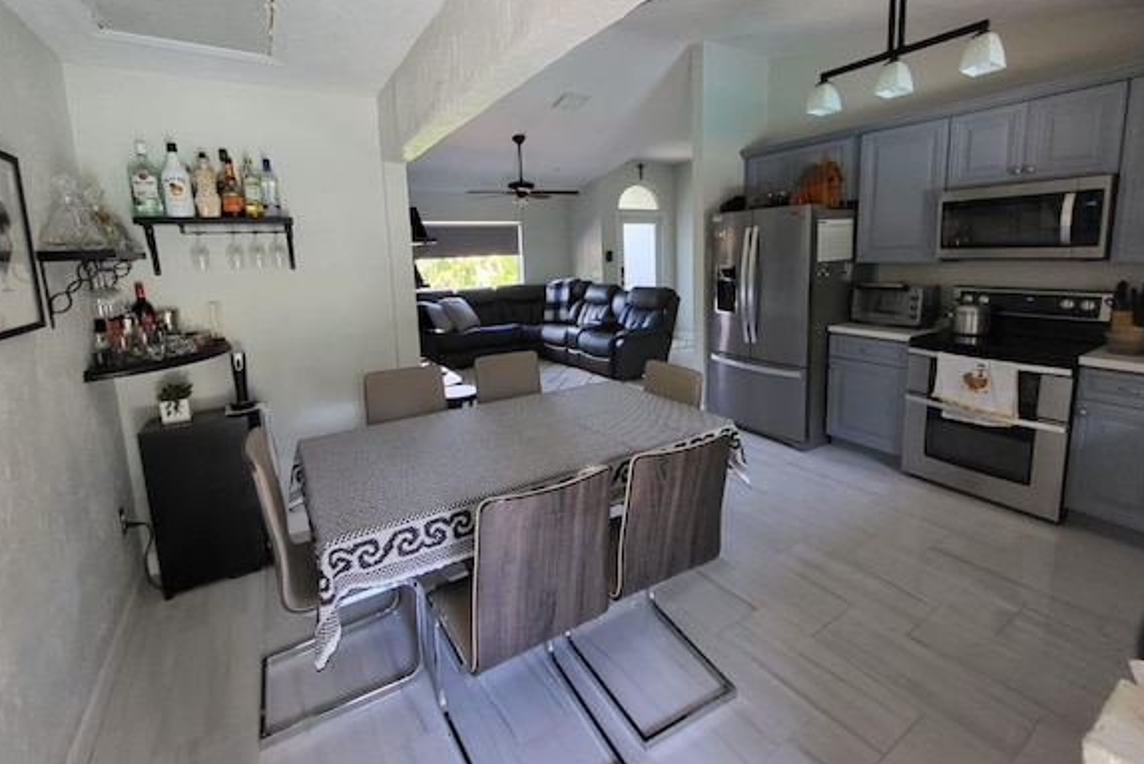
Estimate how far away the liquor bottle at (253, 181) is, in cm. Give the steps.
Endpoints: (248, 154), (254, 217)
True span ~ 29.7 cm
Span in pixels = sqrt((254 - 248)**2 + (217 - 154)**2) = 63 px
Focal length ~ 520 px
Distance = focal length * true span / span in pixels = 520 * 29.7 / 63 = 245.1 cm
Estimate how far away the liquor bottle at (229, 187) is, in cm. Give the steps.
Endpoints: (224, 148), (233, 217)
True span ~ 31.6 cm
Span in pixels = sqrt((233 - 224)**2 + (217 - 148)**2) = 70 px
Distance = focal length * true span / span in pixels = 520 * 31.6 / 70 = 234.7 cm
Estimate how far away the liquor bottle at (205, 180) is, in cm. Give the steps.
Endpoints: (202, 150), (209, 218)
True span ~ 30.1 cm
Span in pixels = sqrt((209 - 202)**2 + (218 - 150)**2) = 68 px
Distance = focal length * true span / span in pixels = 520 * 30.1 / 68 = 230.2 cm
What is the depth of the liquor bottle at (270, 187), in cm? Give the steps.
Endpoints: (265, 154), (272, 214)
True span ~ 28.6 cm
Span in pixels = sqrt((272 - 265)**2 + (214 - 154)**2) = 60 px
Distance = focal length * true span / span in pixels = 520 * 28.6 / 60 = 247.9 cm
